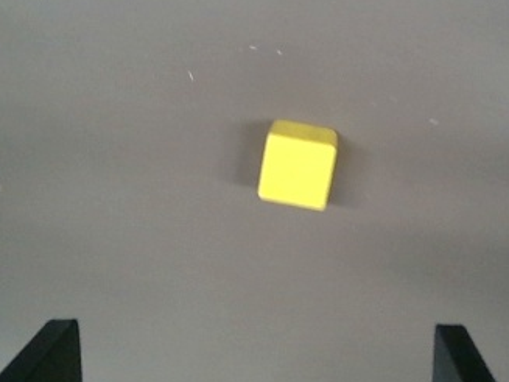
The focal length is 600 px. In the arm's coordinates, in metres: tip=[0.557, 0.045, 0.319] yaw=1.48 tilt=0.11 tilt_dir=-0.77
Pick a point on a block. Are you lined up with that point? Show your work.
Block: at (301, 152)
Going straight down, the gripper lands at: (312, 114)
Error right in the picture ≈ -0.006 m
Error up in the picture ≈ -0.019 m
Picture right, in the arm's axes = (cos(yaw), sin(yaw)) = (cos(1.48), sin(1.48)) = (0.091, 0.996)
Picture up, in the arm's axes = (-sin(yaw), cos(yaw)) = (-0.996, 0.091)
Move = error right × picture right + error up × picture up = -0.006 × (0.091, 0.996) + (-0.019) × (-0.996, 0.091) = (0.018, -0.008) m
Target = tip + move = (0.557, 0.045) + (0.018, -0.008) = (0.575, 0.037) m
Distance to move = √(0.018² + (-0.008)²) = 0.01970 m
Lined up (within 0.02 m)? 0.01970 < 0.02, so yes
